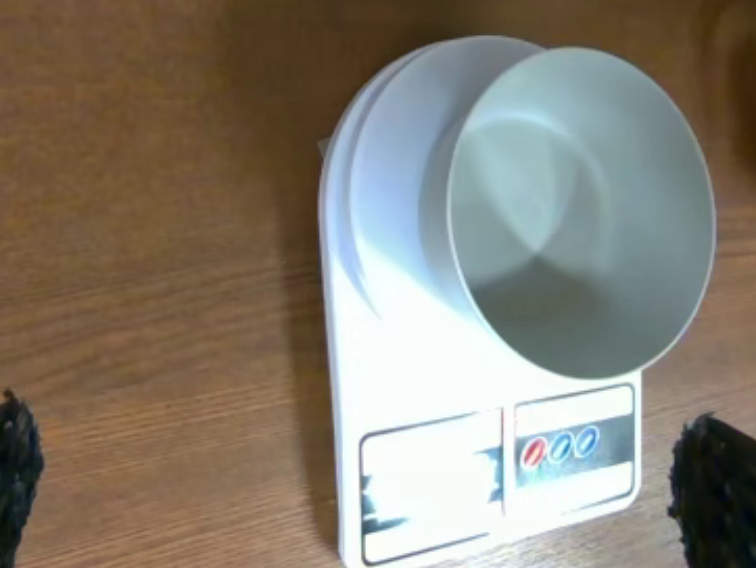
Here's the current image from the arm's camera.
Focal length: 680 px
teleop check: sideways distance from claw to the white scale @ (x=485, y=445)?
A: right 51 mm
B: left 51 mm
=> A: right 51 mm
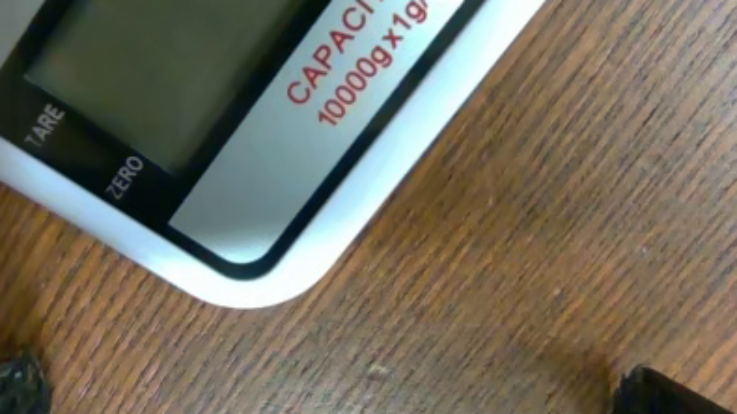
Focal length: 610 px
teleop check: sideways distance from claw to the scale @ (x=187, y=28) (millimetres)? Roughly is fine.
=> Left 16 mm.
